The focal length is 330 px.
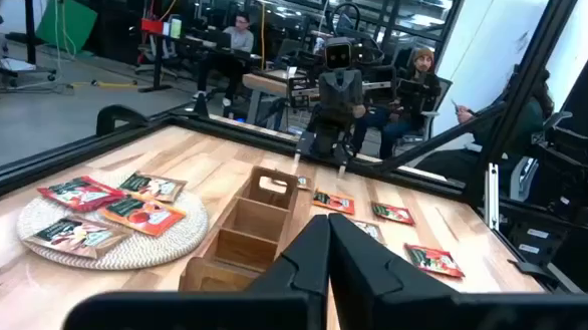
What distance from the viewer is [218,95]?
3.801 metres

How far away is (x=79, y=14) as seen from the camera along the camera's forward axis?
3.452 m

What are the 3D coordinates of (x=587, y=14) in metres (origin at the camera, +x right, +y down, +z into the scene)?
(2.336, -1.198, 2.554)

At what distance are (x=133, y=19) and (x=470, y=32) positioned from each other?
3.817 metres

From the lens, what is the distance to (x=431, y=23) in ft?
11.008

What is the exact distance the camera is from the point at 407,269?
66mm

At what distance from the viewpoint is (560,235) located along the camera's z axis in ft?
2.440

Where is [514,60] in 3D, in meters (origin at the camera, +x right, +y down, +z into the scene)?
(2.250, -1.066, 3.275)

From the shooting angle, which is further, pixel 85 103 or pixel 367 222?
pixel 85 103

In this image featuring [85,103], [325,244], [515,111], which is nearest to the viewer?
[325,244]

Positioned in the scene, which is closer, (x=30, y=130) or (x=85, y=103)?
(x=30, y=130)

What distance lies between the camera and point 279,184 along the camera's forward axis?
0.586 m

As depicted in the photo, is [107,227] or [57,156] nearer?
[107,227]

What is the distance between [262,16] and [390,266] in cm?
372.0

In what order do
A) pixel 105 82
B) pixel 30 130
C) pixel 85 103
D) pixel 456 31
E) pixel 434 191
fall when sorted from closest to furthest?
pixel 434 191 → pixel 30 130 → pixel 85 103 → pixel 456 31 → pixel 105 82

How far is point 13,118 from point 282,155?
2.568 m

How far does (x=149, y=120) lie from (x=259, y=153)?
24.2 cm

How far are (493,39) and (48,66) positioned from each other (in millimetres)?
4702

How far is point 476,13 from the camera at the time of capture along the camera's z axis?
3287mm

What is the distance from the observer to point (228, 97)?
3479mm

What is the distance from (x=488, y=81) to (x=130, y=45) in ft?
13.658

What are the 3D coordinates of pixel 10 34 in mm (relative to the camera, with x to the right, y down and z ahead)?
(-2746, -1262, 3210)

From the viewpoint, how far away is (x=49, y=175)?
0.443m
